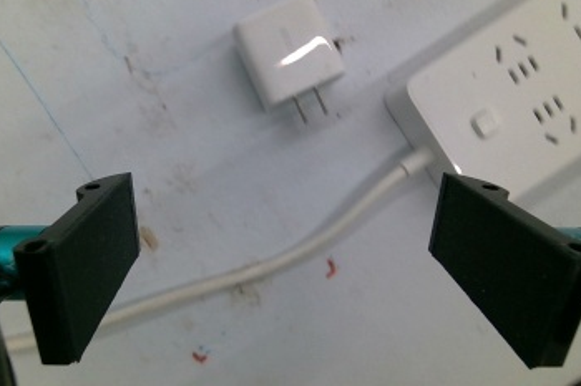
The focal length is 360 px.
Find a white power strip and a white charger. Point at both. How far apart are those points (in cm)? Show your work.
White power strip: pixel (497, 103), depth ≈ 19.1 cm
White charger: pixel (289, 53), depth ≈ 19.0 cm
Offset in the image plane ≈ 11.4 cm
Depth offset = 19.1 − 19.0 = 0.1 cm
Distance = √(offset in the image plane² + depth offset²) = √(11.4² + 0.1²) = 11.4 cm
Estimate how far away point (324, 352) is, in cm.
22.1
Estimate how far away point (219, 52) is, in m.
0.22
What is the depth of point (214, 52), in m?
0.22
